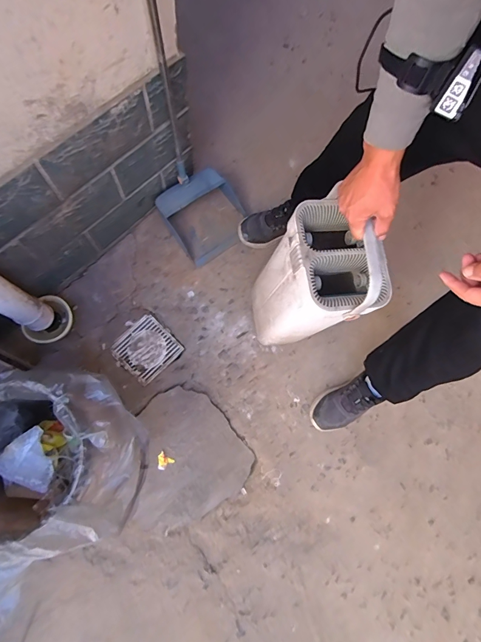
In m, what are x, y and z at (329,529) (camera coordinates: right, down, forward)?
(0.254, 0.597, 1.019)

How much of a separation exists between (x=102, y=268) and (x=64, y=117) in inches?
20.50

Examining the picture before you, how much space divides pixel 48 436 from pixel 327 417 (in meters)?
0.72

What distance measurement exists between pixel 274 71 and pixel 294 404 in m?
1.22

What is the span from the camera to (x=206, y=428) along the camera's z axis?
1.08 meters

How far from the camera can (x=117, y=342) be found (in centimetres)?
113.4

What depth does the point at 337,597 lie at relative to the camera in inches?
38.80

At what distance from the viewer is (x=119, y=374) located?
43.73 inches

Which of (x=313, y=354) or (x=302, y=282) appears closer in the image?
(x=302, y=282)

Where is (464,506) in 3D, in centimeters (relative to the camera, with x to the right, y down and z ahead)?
(65.3, 53.8, 103.6)

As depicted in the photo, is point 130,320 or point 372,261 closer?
point 372,261

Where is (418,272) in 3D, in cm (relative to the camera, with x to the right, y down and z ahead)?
(58.2, -15.8, 116.6)

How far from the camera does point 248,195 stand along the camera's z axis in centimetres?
122.0

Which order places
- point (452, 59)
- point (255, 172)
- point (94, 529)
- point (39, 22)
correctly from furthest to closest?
point (255, 172) > point (94, 529) > point (39, 22) > point (452, 59)

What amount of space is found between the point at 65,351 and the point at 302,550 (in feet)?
2.96

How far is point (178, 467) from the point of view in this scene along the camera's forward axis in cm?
104.1

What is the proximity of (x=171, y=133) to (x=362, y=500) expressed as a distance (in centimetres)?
115.4

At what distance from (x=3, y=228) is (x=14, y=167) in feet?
0.47

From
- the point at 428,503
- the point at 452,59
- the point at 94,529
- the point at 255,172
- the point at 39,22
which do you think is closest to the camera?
the point at 452,59

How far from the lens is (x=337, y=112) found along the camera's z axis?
1285mm

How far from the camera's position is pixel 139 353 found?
1137mm

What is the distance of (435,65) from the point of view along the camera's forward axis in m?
0.41
